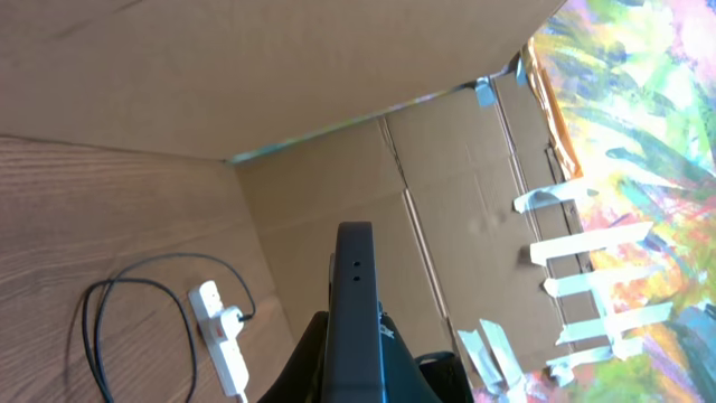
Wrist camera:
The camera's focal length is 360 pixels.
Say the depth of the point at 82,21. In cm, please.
28
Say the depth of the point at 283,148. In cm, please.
101
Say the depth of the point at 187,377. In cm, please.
56
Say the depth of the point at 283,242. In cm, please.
103
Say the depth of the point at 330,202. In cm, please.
101
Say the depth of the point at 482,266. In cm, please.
100
